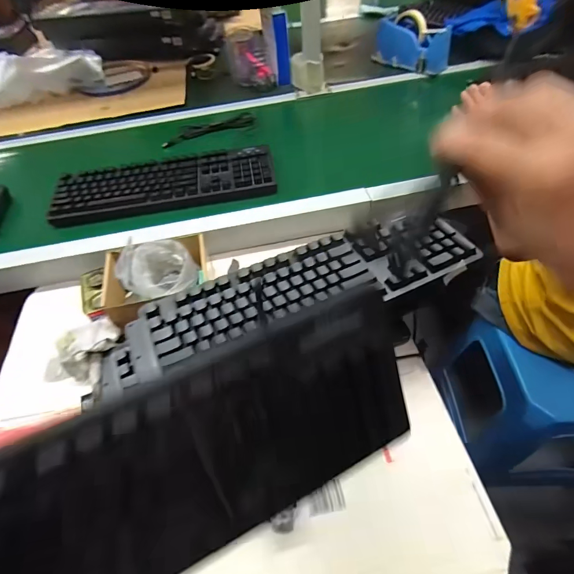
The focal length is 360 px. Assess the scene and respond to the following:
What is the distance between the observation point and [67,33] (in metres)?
1.230

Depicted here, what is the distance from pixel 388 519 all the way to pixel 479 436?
1.850 ft

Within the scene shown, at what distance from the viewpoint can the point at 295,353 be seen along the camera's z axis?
236mm

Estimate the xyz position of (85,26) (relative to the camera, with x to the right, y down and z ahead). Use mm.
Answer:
(-708, -913, 1258)

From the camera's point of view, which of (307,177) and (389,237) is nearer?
(389,237)

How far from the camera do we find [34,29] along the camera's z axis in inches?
45.39

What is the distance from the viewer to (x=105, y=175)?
734mm

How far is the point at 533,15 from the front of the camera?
0.733m

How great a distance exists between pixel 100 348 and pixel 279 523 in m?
0.347

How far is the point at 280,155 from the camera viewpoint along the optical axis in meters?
1.095

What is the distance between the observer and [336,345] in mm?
249

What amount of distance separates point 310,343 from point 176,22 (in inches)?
52.78

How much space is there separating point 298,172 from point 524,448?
913 mm

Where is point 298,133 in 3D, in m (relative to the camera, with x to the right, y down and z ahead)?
(0.033, -0.457, 1.068)

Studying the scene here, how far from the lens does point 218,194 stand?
0.701 m

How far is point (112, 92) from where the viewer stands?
1061 millimetres

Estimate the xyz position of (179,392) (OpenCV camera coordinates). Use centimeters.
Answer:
(-6.2, 6.1, 20.9)

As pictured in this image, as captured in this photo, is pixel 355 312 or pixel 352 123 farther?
pixel 352 123

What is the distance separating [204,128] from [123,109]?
0.993ft

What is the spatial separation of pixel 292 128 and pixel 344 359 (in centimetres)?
95.7

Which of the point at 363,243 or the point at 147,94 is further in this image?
the point at 147,94

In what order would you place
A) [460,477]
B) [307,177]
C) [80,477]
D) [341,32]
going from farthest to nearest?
[341,32] → [307,177] → [460,477] → [80,477]

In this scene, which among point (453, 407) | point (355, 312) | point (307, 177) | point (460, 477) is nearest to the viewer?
point (355, 312)
